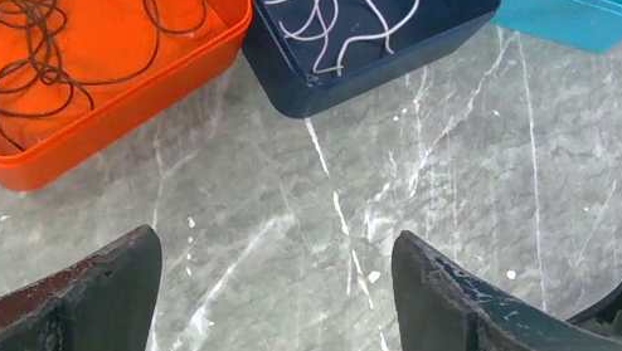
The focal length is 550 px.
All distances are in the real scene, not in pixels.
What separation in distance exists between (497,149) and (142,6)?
290mm

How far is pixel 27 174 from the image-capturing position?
29.4 cm

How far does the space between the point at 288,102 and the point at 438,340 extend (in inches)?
11.24

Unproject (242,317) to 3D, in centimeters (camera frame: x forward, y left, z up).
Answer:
(33.9, 4.3, -8.9)

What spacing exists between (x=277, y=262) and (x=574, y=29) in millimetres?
332

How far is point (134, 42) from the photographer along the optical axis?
0.363m

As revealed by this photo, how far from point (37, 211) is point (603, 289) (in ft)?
1.365

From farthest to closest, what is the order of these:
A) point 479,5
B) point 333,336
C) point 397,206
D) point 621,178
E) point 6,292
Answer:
point 621,178, point 479,5, point 397,206, point 333,336, point 6,292

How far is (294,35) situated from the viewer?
39.8 centimetres

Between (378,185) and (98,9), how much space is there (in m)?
0.228

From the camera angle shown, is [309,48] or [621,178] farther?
[621,178]

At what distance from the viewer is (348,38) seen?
418 mm

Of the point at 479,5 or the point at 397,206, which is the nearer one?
the point at 397,206

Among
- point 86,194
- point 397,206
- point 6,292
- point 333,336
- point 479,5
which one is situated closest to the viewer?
point 6,292

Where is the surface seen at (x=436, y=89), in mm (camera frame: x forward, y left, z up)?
(435, -99, 68)

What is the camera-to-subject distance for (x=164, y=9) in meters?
0.377

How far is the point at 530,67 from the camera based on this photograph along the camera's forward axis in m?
0.474

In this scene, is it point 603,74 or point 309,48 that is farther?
point 603,74

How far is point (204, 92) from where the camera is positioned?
373mm

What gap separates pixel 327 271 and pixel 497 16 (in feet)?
0.878

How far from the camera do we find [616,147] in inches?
18.87

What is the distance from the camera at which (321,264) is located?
365 millimetres

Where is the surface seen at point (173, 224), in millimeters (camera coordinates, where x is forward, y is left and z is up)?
(341, 87, -31)
